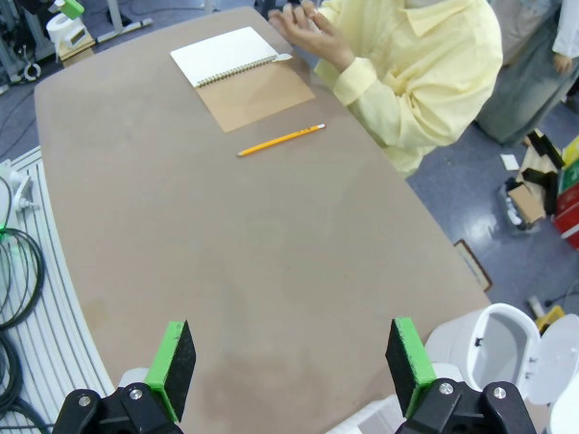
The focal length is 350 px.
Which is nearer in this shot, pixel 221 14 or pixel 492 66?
pixel 492 66

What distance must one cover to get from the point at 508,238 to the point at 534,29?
1146 millimetres

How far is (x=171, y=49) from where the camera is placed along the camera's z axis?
71.3 centimetres

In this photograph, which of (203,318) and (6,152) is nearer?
(203,318)

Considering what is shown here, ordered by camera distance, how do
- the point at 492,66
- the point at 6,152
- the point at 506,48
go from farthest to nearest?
the point at 6,152
the point at 506,48
the point at 492,66

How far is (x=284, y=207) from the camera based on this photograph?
568 mm

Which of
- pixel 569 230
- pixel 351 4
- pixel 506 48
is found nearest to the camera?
pixel 351 4

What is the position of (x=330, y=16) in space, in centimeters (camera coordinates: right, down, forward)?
(9.5, -47.5, 73.0)

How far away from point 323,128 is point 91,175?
1.441ft

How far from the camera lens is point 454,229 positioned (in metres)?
1.662

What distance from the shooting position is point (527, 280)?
1.589 m

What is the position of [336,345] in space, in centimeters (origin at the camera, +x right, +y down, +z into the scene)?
(6.8, 18.6, 48.1)

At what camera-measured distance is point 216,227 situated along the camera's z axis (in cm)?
53.9

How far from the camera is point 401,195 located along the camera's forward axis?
1.997 feet

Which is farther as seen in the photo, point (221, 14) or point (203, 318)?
point (221, 14)

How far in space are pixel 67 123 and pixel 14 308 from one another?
40.2 centimetres

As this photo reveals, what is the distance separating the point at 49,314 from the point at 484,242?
6.141 ft

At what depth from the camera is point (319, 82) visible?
711mm

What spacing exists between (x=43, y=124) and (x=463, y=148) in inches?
82.03

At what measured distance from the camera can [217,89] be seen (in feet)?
2.187

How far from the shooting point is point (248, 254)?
526 millimetres

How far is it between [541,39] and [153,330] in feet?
6.357

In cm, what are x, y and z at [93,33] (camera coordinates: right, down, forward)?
(-140.7, -133.2, 198.2)
